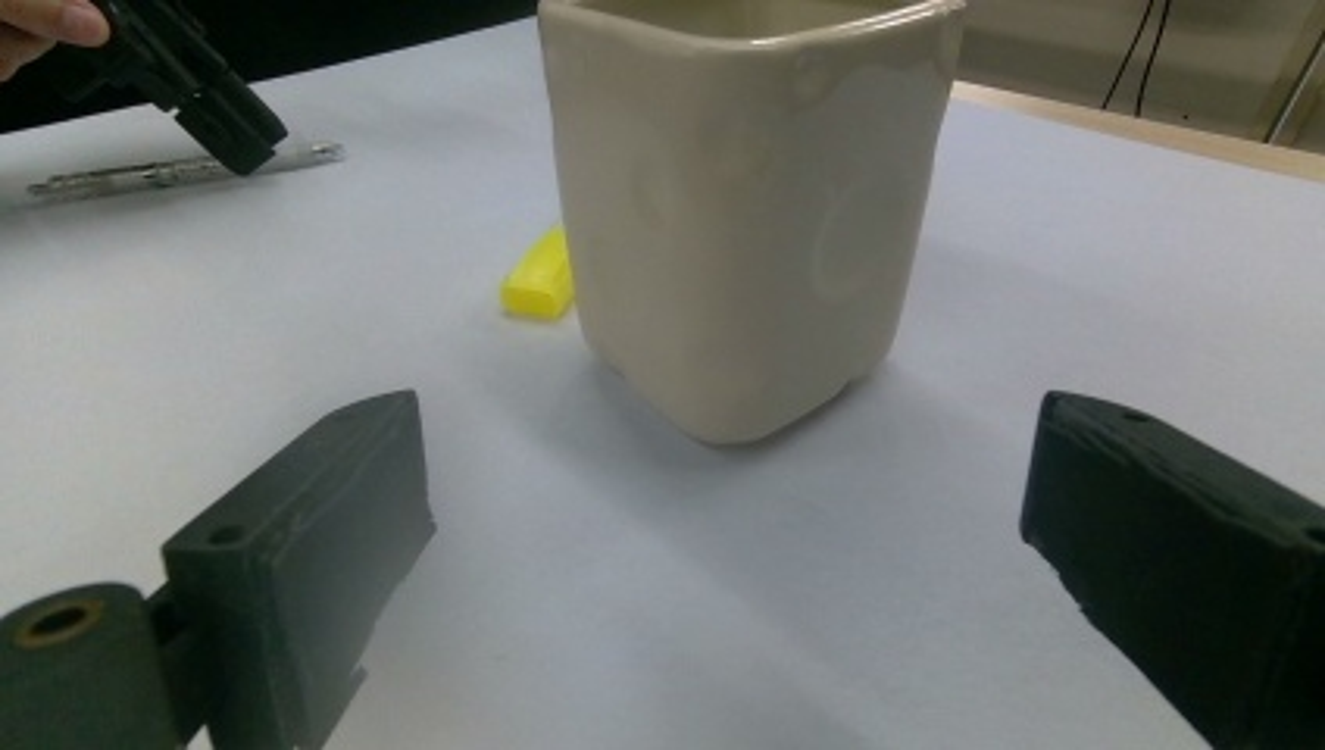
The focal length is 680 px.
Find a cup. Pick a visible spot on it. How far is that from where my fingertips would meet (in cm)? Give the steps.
Where the fingertips would meet: at (715, 413), depth ≈ 11.2 cm
Cup: at (751, 204), depth ≈ 13.8 cm
Forward = object depth − fingertip depth = 13.8 − 11.2 = 2.6 cm
Right of the fingertips ≈ 0.9 cm
Down from the fingertips ≈ -4.1 cm
Distance = √(forward² + right² + down²) = √(2.6² + 0.9² + (-4.1)²) = 4.9 cm
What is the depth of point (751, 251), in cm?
14.5
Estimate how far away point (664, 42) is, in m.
0.128
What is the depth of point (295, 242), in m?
0.302
